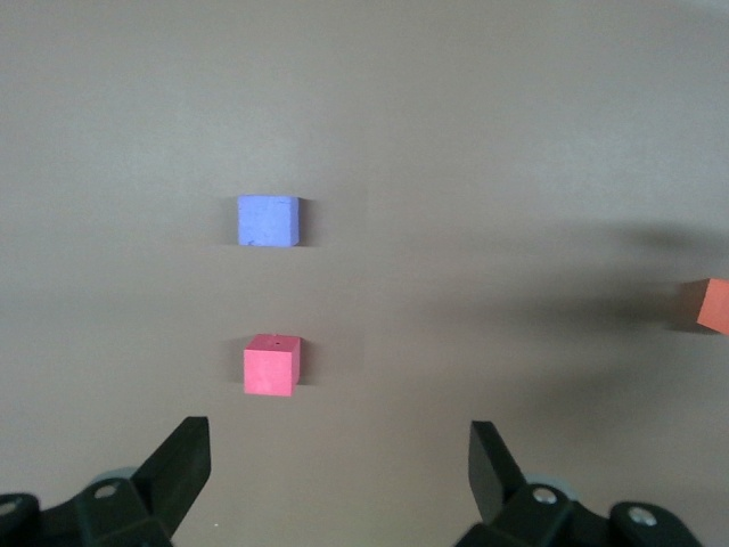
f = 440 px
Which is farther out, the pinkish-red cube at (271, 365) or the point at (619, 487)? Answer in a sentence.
The point at (619, 487) is the farther one.
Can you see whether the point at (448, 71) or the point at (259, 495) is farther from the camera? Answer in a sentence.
It would be the point at (259, 495).
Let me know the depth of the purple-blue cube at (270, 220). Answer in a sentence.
I'd say 20.2 inches.
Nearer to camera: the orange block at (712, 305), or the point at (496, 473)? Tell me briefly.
The point at (496, 473).
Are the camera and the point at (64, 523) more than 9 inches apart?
no
